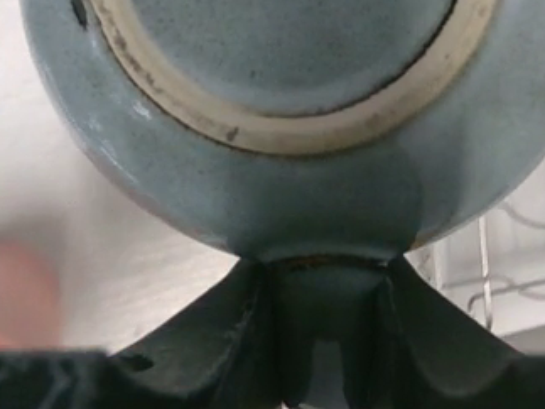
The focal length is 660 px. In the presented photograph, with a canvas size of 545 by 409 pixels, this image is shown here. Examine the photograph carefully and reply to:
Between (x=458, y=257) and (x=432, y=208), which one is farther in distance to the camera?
(x=458, y=257)

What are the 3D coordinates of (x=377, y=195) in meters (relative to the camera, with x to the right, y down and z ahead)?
(0.015, -0.001, 0.096)

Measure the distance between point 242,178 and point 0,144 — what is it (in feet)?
0.788

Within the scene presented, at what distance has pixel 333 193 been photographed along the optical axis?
0.096 meters

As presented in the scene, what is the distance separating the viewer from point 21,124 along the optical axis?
304mm

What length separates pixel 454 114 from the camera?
90 millimetres

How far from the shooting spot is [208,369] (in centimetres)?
7.4

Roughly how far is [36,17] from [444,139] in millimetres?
60

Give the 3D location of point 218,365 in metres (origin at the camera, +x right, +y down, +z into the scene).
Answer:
(-0.006, 0.018, 0.074)

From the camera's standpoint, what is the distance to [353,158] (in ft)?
0.303

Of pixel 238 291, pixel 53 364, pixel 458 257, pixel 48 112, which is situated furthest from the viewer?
pixel 458 257

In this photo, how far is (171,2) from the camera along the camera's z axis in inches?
3.40

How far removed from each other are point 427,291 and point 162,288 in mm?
247

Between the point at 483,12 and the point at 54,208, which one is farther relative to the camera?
the point at 54,208

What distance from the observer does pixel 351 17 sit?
85 mm

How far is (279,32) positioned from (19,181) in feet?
0.824

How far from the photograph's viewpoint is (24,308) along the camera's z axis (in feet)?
0.747

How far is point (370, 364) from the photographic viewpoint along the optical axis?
74 mm

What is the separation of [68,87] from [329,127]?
0.038m

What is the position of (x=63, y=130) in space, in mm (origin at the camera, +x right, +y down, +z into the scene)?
(-95, -34, 308)

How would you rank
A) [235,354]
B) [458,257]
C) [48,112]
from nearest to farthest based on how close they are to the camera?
[235,354] < [48,112] < [458,257]

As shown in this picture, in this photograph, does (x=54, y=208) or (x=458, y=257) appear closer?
(x=54, y=208)
